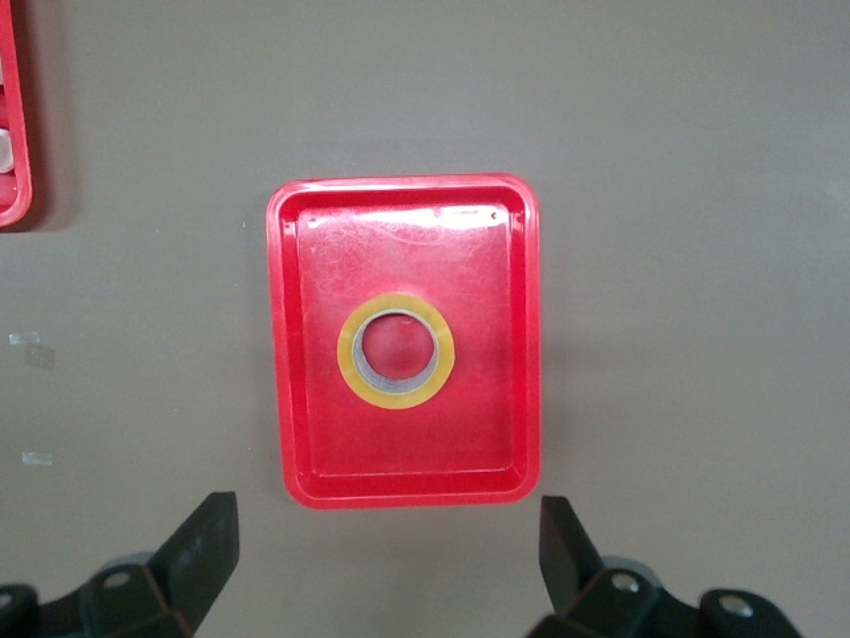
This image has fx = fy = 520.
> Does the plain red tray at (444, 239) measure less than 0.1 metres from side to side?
Nope
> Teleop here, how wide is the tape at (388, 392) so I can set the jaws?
The span of the tape at (388, 392) from edge to edge is 0.111 metres.
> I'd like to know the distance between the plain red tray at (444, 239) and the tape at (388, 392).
Straight-line distance, the plain red tray at (444, 239) to the tape at (388, 392): 0.165 metres.
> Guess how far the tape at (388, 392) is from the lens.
The depth at the tape at (388, 392) is 0.497 metres.
